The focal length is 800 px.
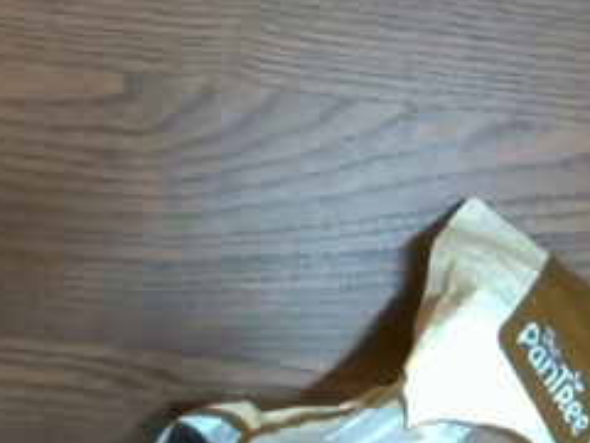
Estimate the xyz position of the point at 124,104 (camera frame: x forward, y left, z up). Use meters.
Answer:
(0.357, 0.077, 0.052)

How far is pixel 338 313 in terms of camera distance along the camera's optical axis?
366mm

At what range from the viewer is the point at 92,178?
0.354m

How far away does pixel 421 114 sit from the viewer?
375mm

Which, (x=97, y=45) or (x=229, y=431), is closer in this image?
(x=229, y=431)

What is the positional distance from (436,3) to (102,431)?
247 mm

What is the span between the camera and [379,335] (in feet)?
1.208

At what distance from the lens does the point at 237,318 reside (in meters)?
0.360

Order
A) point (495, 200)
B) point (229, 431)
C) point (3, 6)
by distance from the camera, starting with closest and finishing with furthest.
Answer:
1. point (229, 431)
2. point (3, 6)
3. point (495, 200)

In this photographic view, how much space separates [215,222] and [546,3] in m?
0.183

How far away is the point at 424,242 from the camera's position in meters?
0.373

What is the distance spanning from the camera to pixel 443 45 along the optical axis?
0.378 meters

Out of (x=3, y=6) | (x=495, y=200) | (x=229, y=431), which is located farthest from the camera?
(x=495, y=200)

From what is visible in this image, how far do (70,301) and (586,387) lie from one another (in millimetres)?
225

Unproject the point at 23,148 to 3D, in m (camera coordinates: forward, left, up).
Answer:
(0.350, 0.122, 0.032)

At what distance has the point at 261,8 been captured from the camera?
0.368 meters

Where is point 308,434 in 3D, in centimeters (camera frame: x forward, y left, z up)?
(32.5, -0.5, -8.8)

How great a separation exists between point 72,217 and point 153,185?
39 mm

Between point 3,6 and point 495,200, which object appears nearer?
point 3,6

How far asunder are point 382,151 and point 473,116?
0.045 meters

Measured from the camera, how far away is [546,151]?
1.256 feet

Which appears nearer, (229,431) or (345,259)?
(229,431)

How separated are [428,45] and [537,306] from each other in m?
0.127
